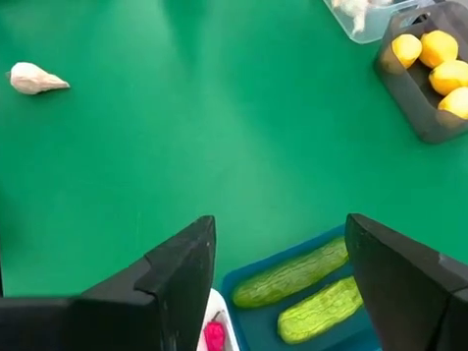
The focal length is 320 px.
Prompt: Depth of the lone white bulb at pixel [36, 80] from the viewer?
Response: about 46.8 centimeters

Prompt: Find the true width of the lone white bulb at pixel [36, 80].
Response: about 3.8 centimeters

